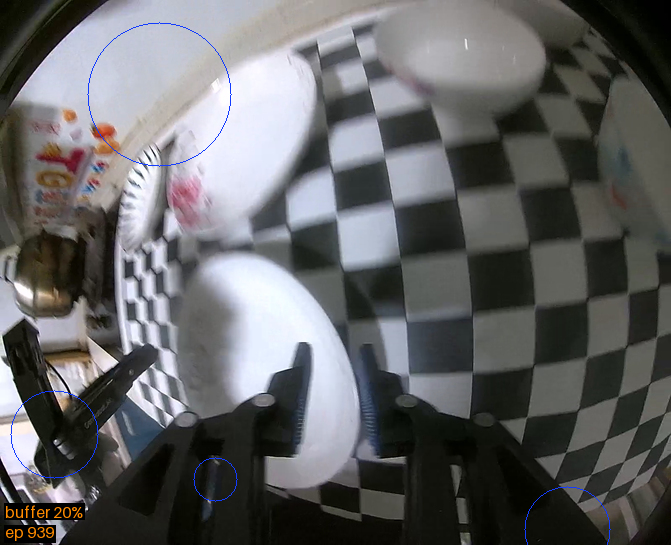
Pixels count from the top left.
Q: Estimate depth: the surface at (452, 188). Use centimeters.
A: 14.5 centimetres
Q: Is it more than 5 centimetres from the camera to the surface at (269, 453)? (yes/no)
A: Yes
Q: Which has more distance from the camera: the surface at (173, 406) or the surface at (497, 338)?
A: The surface at (173, 406)
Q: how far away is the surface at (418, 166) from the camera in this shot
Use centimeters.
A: 15.4 centimetres
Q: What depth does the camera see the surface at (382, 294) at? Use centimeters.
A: 16.7 centimetres
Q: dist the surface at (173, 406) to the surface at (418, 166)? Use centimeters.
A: 42.7 centimetres
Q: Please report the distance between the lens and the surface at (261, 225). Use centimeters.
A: 21.2 centimetres
